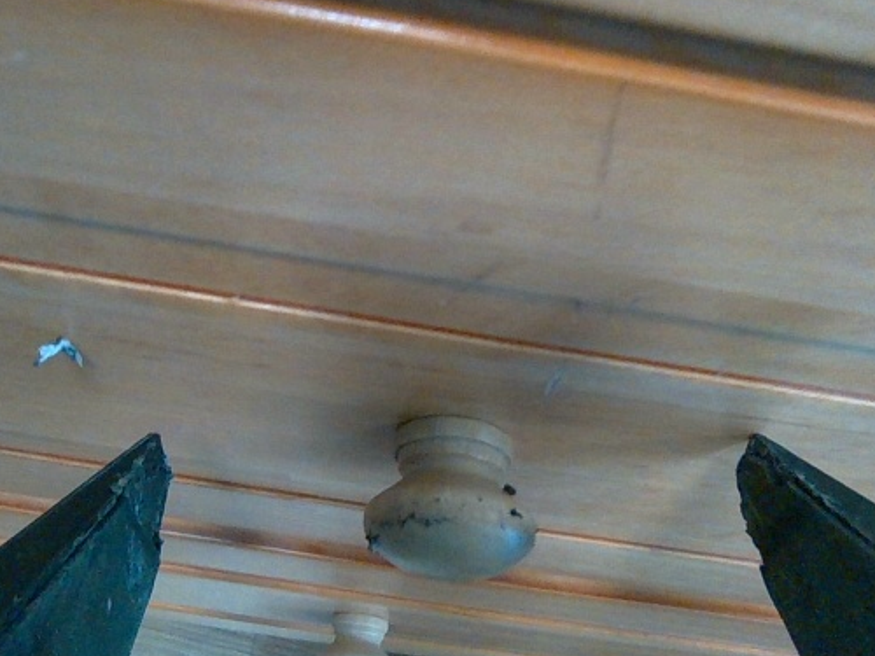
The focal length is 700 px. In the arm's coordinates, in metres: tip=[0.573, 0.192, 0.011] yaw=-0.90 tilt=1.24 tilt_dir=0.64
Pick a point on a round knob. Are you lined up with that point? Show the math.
Round knob: pixel (452, 501)
Going straight down, the gripper lands at: (438, 449)
Offset right in the picture ≈ 0.001 m
Offset up in the picture ≈ -0.008 m
Picture right, in the arm's axes = (cos(yaw), sin(yaw)) = (cos(-0.90), sin(-0.90)) = (0.622, -0.783)
Picture up, in the arm's axes = (-sin(yaw), cos(yaw)) = (0.783, 0.622)
Move = offset right × picture right + offset up × picture up = 0.001 × (0.622, -0.783) + (-0.008) × (0.783, 0.622) = (-0.006, -0.006) m
New position = tip + move = (0.573, 0.192) + (-0.006, -0.006) = (0.567, 0.186) m
Length of the move = √((-0.006)² + (-0.006)²) = 0.008 m
Lined up (within 0.02 m)? 0.008 < 0.02, so yes
